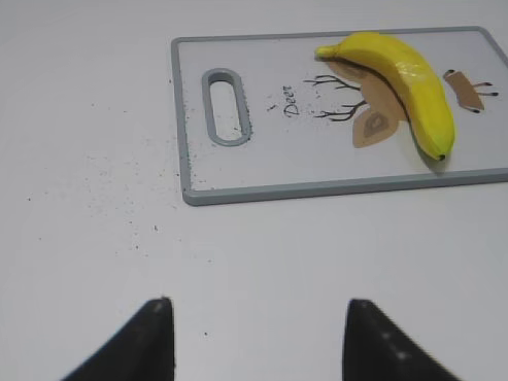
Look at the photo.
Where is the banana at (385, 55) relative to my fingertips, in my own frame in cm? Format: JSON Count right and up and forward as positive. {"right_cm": 12.6, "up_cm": 3.5, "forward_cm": 40.5}
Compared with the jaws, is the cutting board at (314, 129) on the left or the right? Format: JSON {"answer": "right"}
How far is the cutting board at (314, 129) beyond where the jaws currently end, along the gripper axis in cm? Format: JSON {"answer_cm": 36.5}
